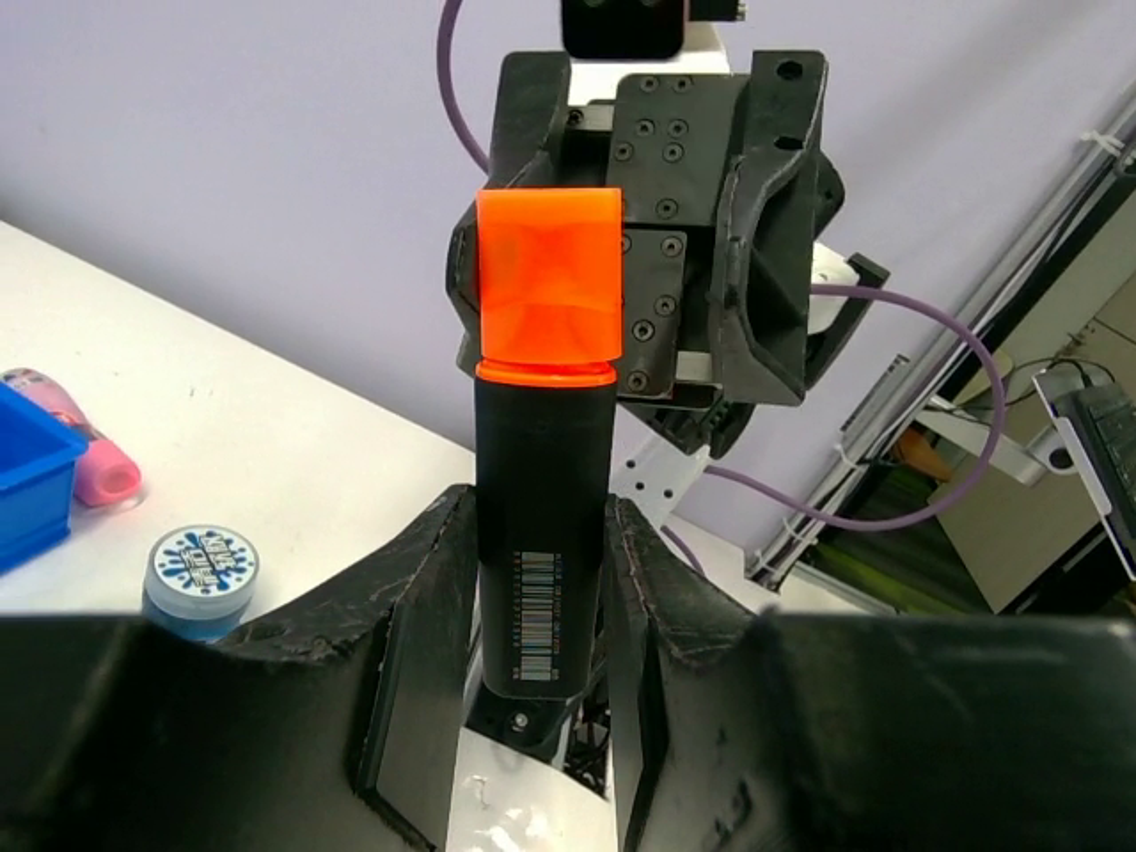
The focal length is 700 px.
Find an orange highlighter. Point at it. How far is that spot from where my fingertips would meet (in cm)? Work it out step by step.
Where the fingertips would meet: pixel (539, 510), depth ≈ 14.9 cm
Orange highlighter: pixel (551, 252), depth ≈ 12.3 cm
Ahead = object depth - fingertip depth = 12.3 - 14.9 = -2.6 cm
Right of the fingertips ≈ 0.3 cm
Down from the fingertips ≈ -4.8 cm
Straight-line distance = sqrt(ahead^2 + right^2 + down^2) = sqrt((-2.6)^2 + 0.3^2 + (-4.8)^2) = 5.5 cm
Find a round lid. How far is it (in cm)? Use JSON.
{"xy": [203, 568], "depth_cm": 42.8}
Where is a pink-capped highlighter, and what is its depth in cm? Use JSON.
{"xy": [109, 478], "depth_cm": 49.9}
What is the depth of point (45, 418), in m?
0.451
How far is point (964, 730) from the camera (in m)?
0.032
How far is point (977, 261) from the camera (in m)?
0.646
